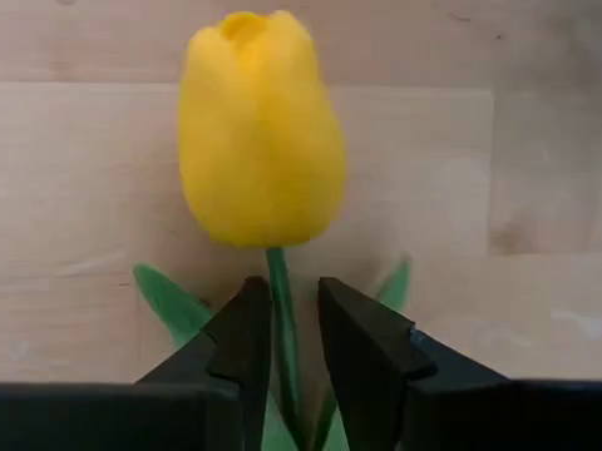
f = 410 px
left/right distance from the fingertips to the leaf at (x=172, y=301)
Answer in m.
0.031m left.
